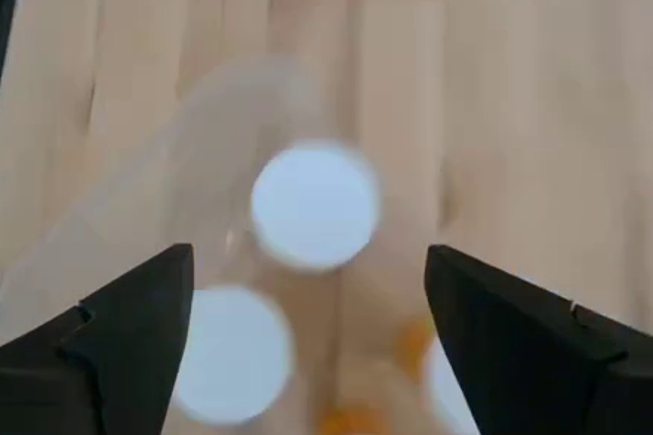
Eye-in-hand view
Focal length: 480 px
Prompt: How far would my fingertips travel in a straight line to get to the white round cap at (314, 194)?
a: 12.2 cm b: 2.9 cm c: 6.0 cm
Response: c

